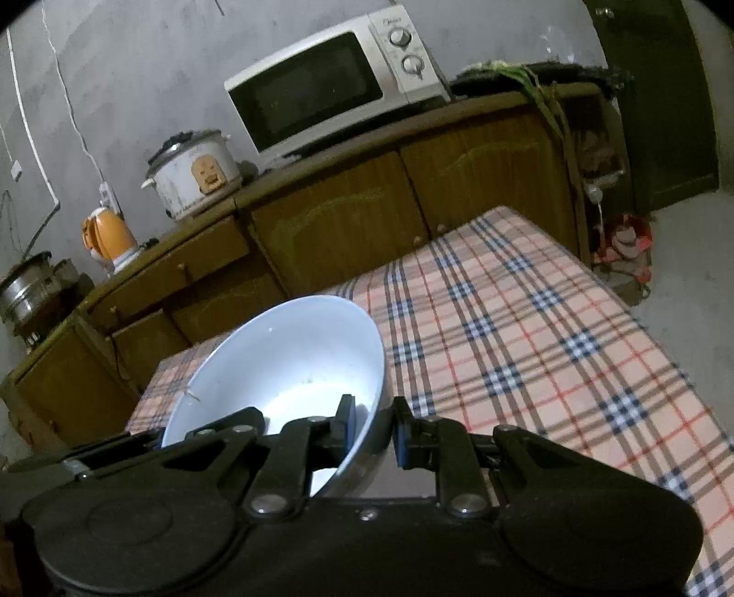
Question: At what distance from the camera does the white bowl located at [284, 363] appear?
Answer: 18.6 cm.

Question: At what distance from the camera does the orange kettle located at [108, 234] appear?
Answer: 87.6 cm.

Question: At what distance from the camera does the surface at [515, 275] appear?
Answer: 48.2 cm.

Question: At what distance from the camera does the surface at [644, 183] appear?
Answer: 106.6 cm.

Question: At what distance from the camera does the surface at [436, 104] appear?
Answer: 70.9 cm.

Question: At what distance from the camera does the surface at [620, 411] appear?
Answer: 25.1 cm.

